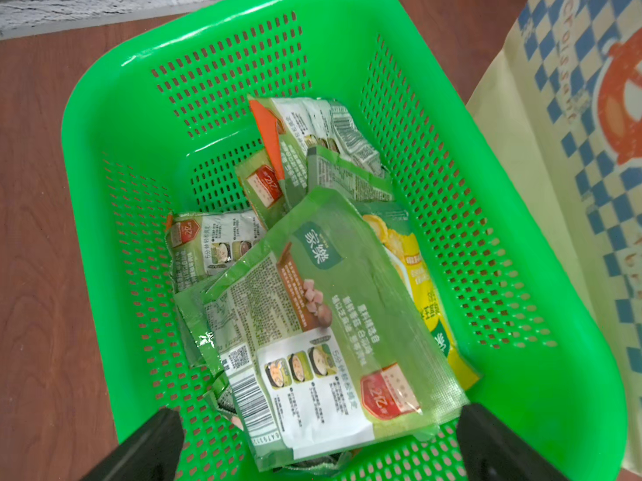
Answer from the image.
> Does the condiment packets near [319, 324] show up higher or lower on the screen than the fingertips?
higher
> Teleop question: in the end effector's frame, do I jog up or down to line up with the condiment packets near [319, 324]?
down
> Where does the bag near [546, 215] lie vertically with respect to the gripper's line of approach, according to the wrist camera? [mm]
up: 18 millimeters
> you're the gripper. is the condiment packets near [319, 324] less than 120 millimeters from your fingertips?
yes
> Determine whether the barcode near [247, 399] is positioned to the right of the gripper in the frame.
no
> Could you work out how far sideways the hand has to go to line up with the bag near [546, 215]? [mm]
right: 149 millimeters
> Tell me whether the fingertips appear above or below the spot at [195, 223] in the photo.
below
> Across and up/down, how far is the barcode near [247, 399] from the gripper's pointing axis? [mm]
left: 51 millimeters; down: 85 millimeters
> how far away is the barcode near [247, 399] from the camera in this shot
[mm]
196 millimeters
